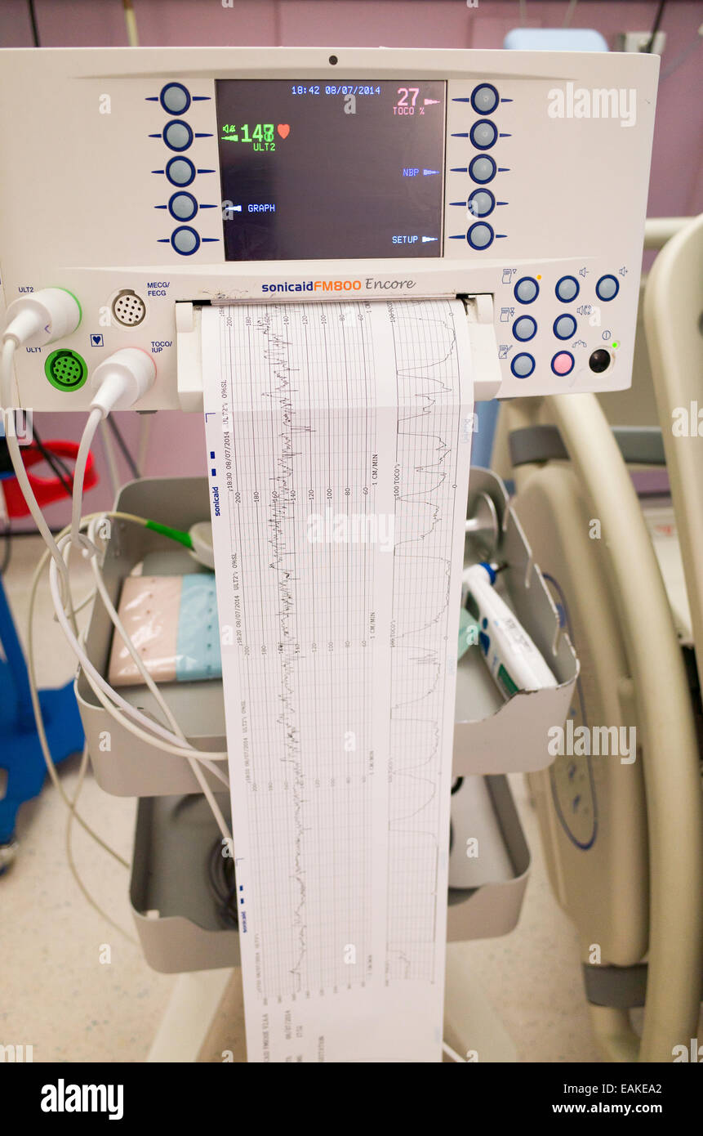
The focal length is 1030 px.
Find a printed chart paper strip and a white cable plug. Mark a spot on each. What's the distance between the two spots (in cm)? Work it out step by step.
Printed chart paper strip: at (339, 658), depth ≈ 63.9 cm
White cable plug: at (122, 379), depth ≈ 59.6 cm
Offset in the image plane ≈ 20.7 cm
Depth offset = 63.9 − 59.6 = 4.3 cm
Distance = √(offset in the image plane² + depth offset²) = √(20.7² + 4.3²) = 21.1 cm
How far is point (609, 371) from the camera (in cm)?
65.0
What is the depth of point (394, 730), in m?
0.656
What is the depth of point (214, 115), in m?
0.579
